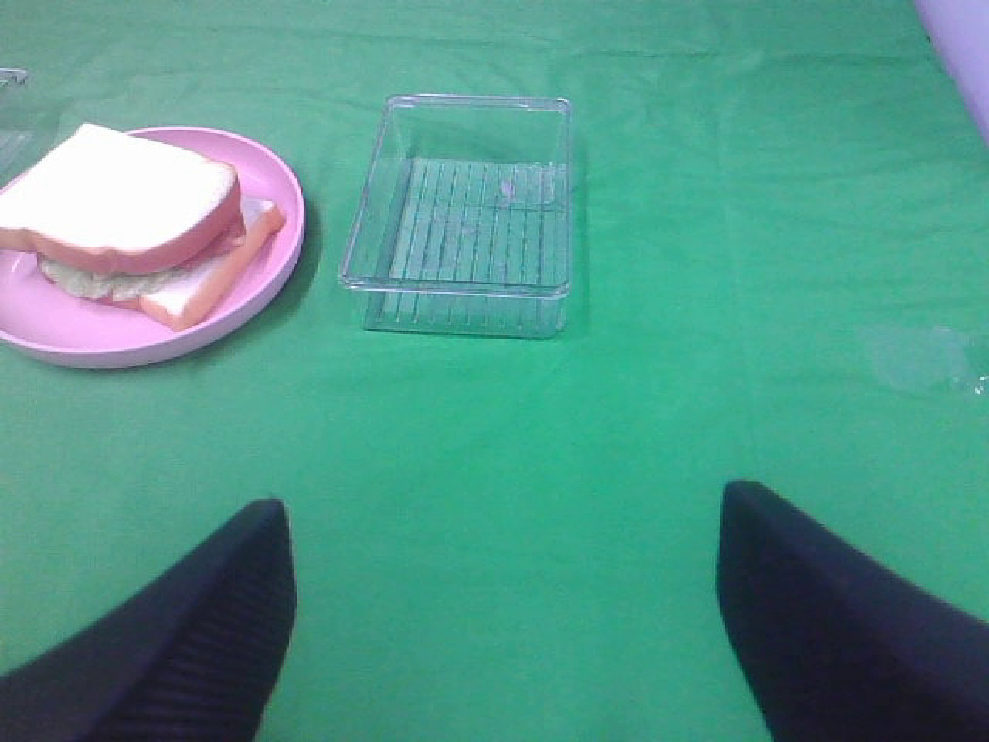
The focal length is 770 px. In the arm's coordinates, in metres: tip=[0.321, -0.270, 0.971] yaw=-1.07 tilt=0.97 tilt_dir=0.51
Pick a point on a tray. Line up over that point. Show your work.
Tray: at (462, 214)
Going straight down, the gripper lands: below the picture
Gap right in the picture: about -0.015 m
Gap up in the picture: about 0.339 m
Picture right, in the arm's axes = (cos(yaw), sin(yaw)) = (cos(-1.07), sin(-1.07)) = (0.480, -0.877)
Picture up, in the arm's axes = (-sin(yaw), cos(yaw)) = (0.877, 0.480)
Move = gap right * picture right + gap up * picture up = -0.015 * (0.480, -0.877) + 0.339 * (0.877, 0.480) = (0.290, 0.176) m
Goal = tip + move = (0.321, -0.270) + (0.290, 0.176) = (0.611, -0.094) m
Distance to move = sqrt(0.290^2 + 0.176^2) = 0.339 m
Lined up already (within 0.02 m)? 0.339 >= 0.02, so no
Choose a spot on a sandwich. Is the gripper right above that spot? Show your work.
Sandwich: at (135, 214)
Going straight down, the gripper lands: below the picture
Gap right in the picture: about -0.207 m
Gap up in the picture: about 0.286 m
Picture right, in the arm's axes = (cos(yaw), sin(yaw)) = (cos(-1.07), sin(-1.07)) = (0.480, -0.877)
Picture up, in the arm's axes = (-sin(yaw), cos(yaw)) = (0.877, 0.480)
Move = gap right * picture right + gap up * picture up = -0.207 * (0.480, -0.877) + 0.286 * (0.877, 0.480) = (0.151, 0.319) m
Goal = tip + move = (0.321, -0.270) + (0.151, 0.319) = (0.472, 0.049) m
Distance to move = sqrt(0.151^2 + 0.319^2) = 0.353 m
Lined up (within 0.02 m)? 0.353 >= 0.02, so no
